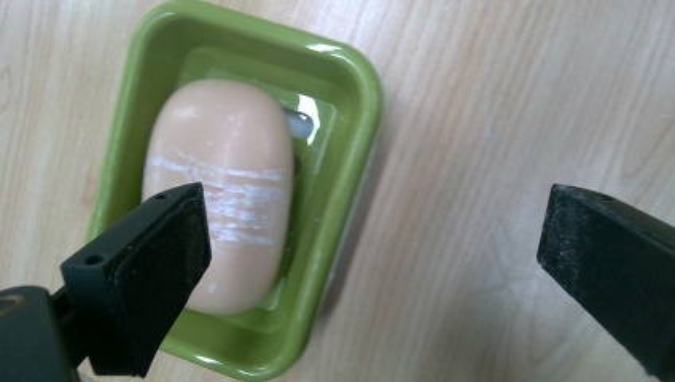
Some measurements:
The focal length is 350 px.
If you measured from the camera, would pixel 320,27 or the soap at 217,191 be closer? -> The soap at 217,191
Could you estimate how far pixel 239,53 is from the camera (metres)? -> 0.132 metres
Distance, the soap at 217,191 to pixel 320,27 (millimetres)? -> 80 millimetres
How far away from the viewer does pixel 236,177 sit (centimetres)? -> 11.7 centimetres
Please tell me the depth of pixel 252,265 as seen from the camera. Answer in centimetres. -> 12.4 centimetres
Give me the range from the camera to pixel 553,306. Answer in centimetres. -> 14.7 centimetres
